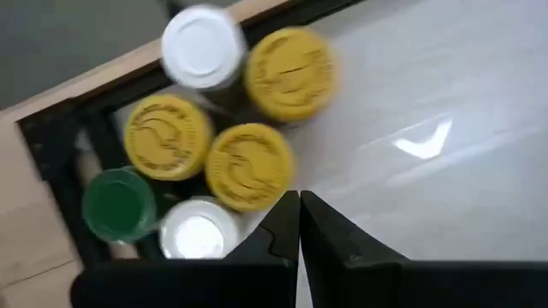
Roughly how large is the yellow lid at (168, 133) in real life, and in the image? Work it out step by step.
Real span ~ 4.6 cm
Endpoints: (153, 178), (180, 98)
Span in pixels = sqrt((180 - 153)**2 + (178 - 98)**2) = 84 px
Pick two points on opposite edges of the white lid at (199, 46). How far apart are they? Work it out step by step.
Real span ~ 4.5 cm
Endpoints: (161, 46), (245, 46)
Span in pixels = 245 - 161 = 84 px
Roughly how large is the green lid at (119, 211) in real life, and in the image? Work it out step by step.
Real span ~ 4.3 cm
Endpoints: (119, 169), (119, 241)
Span in pixels = 241 - 169 = 72 px
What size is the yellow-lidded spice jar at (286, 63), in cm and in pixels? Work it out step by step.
Real span ~ 5.0 cm
Endpoints: (281, 30), (297, 120)
Span in pixels = sqrt((297 - 281)**2 + (120 - 30)**2) = 91 px
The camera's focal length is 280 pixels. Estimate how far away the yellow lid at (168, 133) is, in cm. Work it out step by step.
Distance = focal length * real span / span in pixels = 280 * 4.6 / 84 = 15.3 cm
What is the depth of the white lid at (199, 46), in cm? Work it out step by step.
Distance = focal length * real span / span in pixels = 280 * 4.5 / 84 = 15.0 cm
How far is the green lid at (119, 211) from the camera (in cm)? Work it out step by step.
Distance = focal length * real span / span in pixels = 280 * 4.3 / 72 = 16.7 cm
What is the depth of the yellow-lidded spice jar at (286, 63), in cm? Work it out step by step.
Distance = focal length * real span / span in pixels = 280 * 5.0 / 91 = 15.4 cm
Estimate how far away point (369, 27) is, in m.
0.247
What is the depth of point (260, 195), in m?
0.151
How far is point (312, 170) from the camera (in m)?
0.259
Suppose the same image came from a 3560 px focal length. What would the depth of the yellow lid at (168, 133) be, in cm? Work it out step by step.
Distance = focal length * real span / span in pixels = 3560 * 4.6 / 84 = 195.0 cm
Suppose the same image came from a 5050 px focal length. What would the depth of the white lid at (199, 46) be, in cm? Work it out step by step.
Distance = focal length * real span / span in pixels = 5050 * 4.5 / 84 = 270.5 cm
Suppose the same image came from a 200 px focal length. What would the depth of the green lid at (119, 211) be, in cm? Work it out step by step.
Distance = focal length * real span / span in pixels = 200 * 4.3 / 72 = 11.9 cm
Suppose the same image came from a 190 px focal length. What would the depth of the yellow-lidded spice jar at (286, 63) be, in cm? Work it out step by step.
Distance = focal length * real span / span in pixels = 190 * 5.0 / 91 = 10.4 cm
